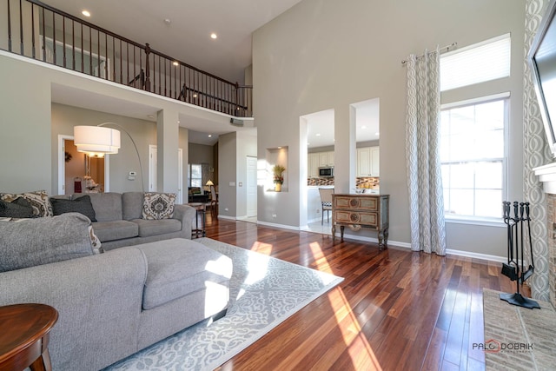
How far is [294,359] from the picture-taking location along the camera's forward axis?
1453 mm

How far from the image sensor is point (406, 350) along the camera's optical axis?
1522mm

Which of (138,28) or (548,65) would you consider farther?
(138,28)

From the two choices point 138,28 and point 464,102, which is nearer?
point 464,102

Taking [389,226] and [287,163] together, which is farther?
[287,163]

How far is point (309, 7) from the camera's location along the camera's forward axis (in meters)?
5.20

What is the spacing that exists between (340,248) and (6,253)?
145 inches

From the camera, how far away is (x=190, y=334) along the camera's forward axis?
1678mm

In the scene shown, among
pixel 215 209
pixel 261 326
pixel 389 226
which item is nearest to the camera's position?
pixel 261 326

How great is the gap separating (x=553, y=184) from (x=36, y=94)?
6.53 m

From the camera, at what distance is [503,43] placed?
124 inches

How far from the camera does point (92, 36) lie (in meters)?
6.36

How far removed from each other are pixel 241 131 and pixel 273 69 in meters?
2.03

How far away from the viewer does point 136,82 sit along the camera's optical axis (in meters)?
7.42

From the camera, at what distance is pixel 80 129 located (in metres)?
3.37

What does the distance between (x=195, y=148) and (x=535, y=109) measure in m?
11.2

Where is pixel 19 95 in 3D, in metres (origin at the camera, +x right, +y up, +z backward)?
(-4.00, 1.40, -3.60)

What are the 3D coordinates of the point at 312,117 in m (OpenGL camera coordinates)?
(0.80, 1.58, -5.41)

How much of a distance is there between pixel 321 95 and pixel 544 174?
3.76m

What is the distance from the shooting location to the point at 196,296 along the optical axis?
1.69m

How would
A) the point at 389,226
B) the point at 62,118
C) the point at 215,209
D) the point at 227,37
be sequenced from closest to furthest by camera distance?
1. the point at 389,226
2. the point at 62,118
3. the point at 227,37
4. the point at 215,209

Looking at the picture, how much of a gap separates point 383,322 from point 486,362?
629 millimetres

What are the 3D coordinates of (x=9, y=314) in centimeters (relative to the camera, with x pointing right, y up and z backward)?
(-93, -45, -80)
